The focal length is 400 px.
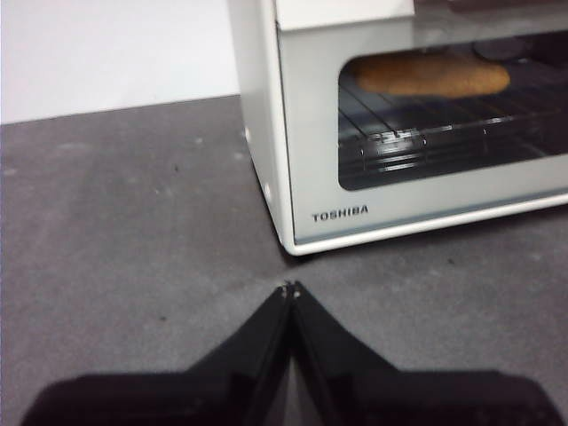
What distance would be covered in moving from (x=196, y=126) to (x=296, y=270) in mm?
361

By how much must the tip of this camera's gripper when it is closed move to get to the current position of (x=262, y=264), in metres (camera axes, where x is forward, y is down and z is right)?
(0.200, 0.012, -0.024)

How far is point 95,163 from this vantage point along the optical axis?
1.671ft

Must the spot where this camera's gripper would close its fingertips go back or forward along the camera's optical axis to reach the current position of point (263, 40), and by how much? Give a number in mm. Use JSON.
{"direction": "forward", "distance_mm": 85}

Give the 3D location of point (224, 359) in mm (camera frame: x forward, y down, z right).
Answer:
(82, 30, -14)

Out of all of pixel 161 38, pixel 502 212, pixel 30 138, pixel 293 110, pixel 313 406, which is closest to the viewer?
pixel 313 406

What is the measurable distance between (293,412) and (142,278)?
165 millimetres

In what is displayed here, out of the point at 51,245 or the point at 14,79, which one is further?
the point at 14,79

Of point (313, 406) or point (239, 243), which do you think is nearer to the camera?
point (313, 406)

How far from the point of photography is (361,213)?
286 millimetres

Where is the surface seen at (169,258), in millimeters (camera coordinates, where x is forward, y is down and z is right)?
(338, 38, -102)

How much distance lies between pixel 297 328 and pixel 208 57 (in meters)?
0.667

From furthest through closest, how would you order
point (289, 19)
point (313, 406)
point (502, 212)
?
1. point (502, 212)
2. point (289, 19)
3. point (313, 406)

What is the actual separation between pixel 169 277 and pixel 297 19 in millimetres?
211

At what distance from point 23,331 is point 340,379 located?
296 millimetres

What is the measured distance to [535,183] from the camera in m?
0.307

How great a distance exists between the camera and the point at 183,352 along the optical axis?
257 mm

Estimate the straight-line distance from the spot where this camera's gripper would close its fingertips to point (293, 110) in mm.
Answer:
139

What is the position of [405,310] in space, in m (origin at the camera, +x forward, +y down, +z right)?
(0.273, 0.065, 0.077)

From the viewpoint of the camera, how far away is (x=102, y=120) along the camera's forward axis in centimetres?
64.9

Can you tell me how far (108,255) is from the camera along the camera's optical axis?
34.7cm

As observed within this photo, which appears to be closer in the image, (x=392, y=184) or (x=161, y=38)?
(x=392, y=184)

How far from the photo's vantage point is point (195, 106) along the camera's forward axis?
674 millimetres

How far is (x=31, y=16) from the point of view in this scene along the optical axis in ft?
1.980

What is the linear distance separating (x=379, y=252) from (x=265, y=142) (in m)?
0.128

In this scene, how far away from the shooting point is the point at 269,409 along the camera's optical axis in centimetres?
8.7

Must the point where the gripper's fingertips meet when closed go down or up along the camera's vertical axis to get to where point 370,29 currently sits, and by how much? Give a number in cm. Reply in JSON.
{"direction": "up", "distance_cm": 12.7}
